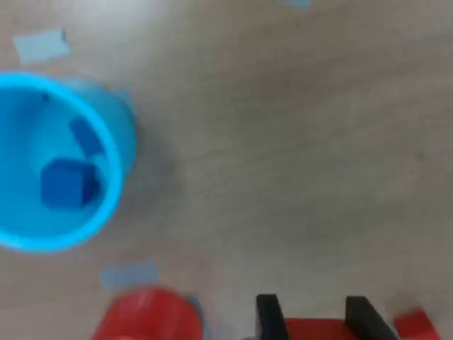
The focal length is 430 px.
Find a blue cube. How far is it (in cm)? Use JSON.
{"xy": [68, 180], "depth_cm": 27.5}
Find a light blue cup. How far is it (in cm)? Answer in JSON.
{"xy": [38, 105], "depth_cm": 28.3}
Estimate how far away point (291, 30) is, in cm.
27.2
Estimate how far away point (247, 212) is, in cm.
31.2
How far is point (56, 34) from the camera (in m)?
0.277
